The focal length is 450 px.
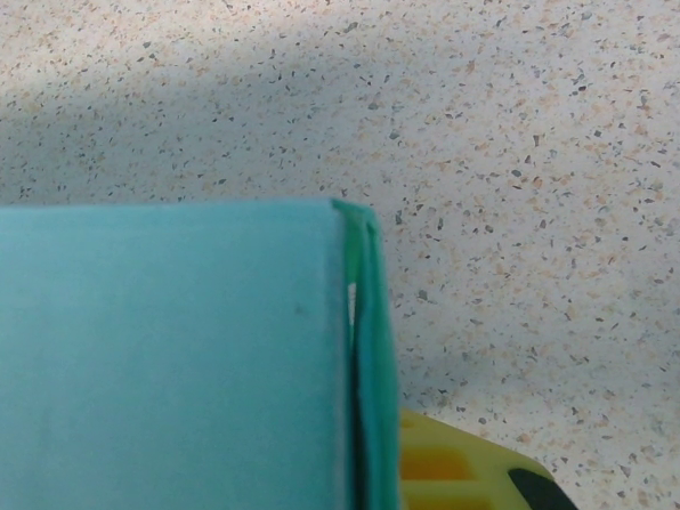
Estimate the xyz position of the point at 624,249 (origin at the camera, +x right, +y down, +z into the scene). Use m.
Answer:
(0.099, -0.002, 0.154)

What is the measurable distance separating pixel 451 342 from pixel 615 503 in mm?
68

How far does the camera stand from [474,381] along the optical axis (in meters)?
0.154

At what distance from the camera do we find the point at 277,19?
21.6 cm

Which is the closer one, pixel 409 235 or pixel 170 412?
pixel 170 412

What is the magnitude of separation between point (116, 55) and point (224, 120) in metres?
0.082

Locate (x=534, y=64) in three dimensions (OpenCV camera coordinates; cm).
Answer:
(7.9, -7.7, 17.9)

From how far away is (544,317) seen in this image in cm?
15.4

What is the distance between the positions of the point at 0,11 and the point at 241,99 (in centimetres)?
18.1

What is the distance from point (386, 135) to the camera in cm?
18.6

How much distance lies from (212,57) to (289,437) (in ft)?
0.689

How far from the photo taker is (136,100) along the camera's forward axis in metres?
0.223

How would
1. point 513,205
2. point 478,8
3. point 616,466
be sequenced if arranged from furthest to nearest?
point 478,8 > point 513,205 > point 616,466

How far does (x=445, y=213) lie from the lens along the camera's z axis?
6.76 inches

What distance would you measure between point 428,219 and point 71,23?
0.760ft

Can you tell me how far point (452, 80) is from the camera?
0.186 m

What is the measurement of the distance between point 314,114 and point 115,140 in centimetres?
10.2

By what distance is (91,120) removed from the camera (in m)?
0.227

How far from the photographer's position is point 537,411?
14.7 cm

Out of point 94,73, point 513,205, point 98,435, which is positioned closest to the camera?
point 98,435

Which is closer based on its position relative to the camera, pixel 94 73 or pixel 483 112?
pixel 483 112

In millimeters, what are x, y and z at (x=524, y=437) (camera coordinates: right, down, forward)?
(61, 60, 146)

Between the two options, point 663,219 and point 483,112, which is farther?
point 483,112
